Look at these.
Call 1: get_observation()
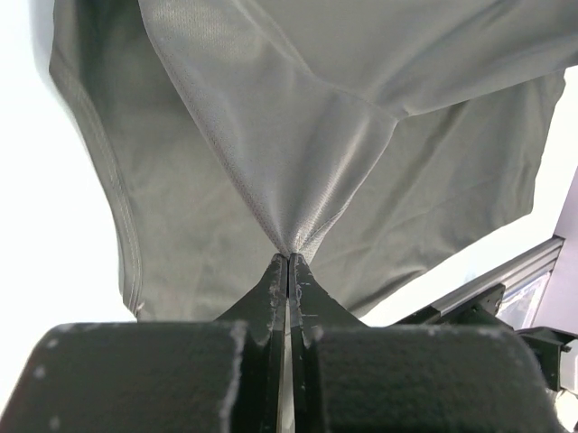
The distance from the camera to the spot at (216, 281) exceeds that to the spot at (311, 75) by 4.6 centimeters.
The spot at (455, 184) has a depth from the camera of 42.7 centimeters.
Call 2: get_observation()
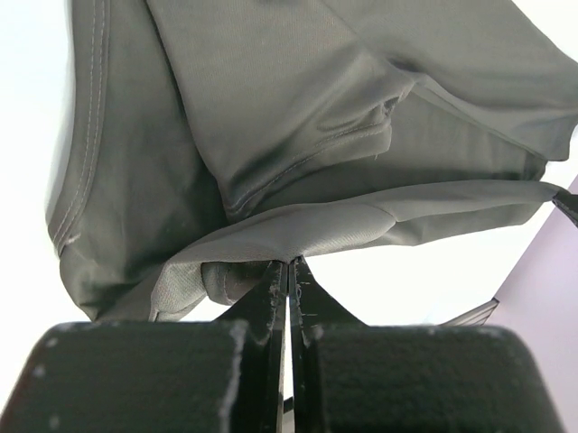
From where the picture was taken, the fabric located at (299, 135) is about 22.1 centimeters away.
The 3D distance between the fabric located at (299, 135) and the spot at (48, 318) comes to 18.2 centimeters.
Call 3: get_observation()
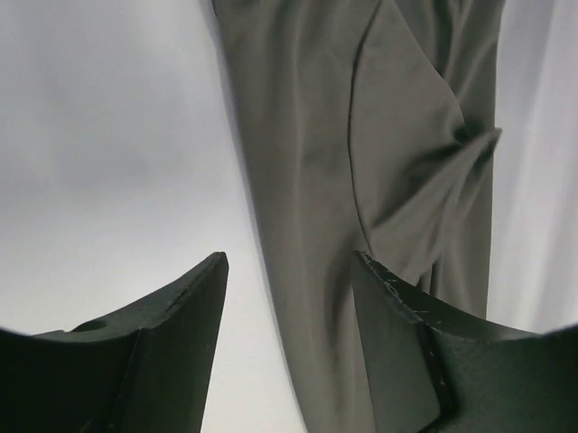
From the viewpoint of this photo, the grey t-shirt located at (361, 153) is 23.1 centimeters away.
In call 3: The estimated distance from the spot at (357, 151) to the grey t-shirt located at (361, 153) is 0.4 centimeters.
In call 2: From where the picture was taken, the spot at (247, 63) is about 18.1 centimeters away.
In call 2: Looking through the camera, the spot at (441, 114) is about 30.0 centimeters away.
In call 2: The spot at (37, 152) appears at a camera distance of 15.7 centimeters.
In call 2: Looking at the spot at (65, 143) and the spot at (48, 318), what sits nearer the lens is the spot at (65, 143).
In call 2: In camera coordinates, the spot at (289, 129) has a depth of 21.1 centimeters.
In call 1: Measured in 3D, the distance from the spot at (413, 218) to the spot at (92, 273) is 32.5 centimeters.
